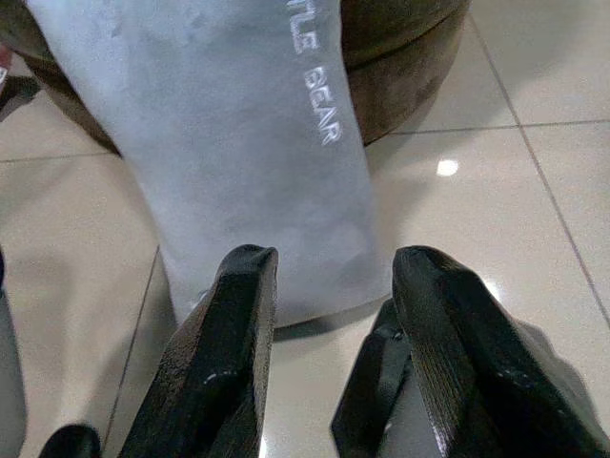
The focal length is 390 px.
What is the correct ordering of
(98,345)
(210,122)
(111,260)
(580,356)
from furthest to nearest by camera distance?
(111,260)
(98,345)
(580,356)
(210,122)

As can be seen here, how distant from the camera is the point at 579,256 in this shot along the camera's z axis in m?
0.494

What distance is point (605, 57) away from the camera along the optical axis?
2.322 ft

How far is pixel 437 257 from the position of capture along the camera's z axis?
86mm

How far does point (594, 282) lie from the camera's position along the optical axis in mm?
470

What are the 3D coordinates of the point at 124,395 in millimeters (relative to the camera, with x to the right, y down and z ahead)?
(-216, 205, 464)

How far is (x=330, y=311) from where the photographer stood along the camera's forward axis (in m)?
0.435

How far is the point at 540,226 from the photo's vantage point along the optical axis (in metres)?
0.524

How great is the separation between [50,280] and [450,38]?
0.676 metres

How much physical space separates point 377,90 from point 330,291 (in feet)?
0.902

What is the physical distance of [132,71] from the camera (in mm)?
284

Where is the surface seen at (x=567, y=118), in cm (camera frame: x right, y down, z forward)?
(43.5, -17.5, 63.0)

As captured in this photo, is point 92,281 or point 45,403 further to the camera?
point 92,281

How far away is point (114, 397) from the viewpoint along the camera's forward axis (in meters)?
0.465

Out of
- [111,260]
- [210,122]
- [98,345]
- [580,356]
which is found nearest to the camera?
[210,122]

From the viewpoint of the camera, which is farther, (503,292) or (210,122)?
(503,292)

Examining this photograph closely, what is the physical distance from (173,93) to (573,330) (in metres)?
0.487

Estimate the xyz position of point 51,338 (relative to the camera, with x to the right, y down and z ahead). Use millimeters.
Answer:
(-338, 152, 517)

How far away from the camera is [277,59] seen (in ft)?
0.937

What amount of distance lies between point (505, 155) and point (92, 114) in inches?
22.36

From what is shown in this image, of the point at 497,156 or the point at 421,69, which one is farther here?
the point at 497,156

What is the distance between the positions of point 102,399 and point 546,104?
0.802 meters

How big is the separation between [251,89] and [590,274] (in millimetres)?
469
